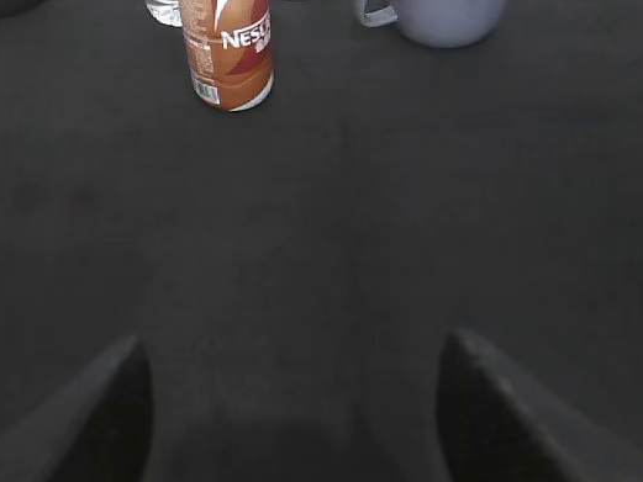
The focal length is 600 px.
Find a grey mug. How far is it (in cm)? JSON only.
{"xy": [444, 14], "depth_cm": 41.1}
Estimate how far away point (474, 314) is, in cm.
29.8
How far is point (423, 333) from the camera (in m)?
0.293
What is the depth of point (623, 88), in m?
0.392
